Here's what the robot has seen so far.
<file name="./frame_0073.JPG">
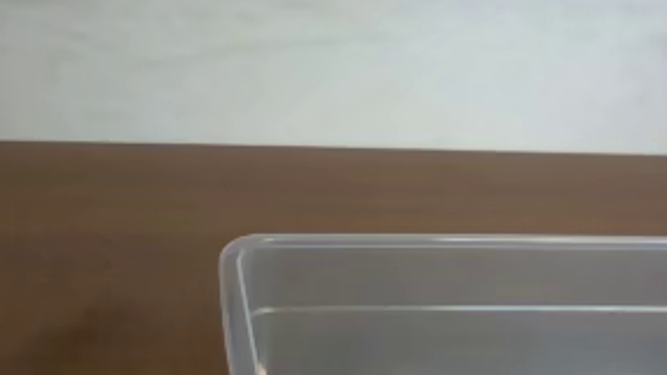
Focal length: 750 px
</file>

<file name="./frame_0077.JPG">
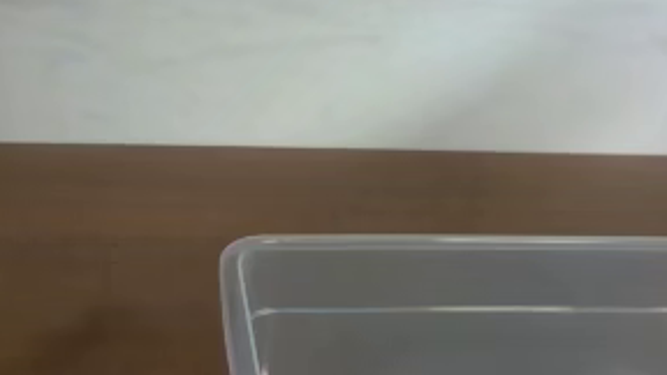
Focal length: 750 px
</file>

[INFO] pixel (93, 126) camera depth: 60 centimeters
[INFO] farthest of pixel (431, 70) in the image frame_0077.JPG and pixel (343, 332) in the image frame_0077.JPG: Pixel (431, 70) in the image frame_0077.JPG
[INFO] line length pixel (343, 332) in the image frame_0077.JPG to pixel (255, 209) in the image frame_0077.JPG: 22 centimeters
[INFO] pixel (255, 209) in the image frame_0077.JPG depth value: 54 centimeters
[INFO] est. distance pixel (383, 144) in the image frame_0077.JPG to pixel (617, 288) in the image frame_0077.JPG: 34 centimeters
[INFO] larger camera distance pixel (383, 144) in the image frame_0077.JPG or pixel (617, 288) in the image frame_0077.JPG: Pixel (383, 144) in the image frame_0077.JPG
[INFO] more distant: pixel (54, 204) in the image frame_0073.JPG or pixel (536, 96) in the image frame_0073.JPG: Pixel (536, 96) in the image frame_0073.JPG
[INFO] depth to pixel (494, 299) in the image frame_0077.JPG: 34 centimeters
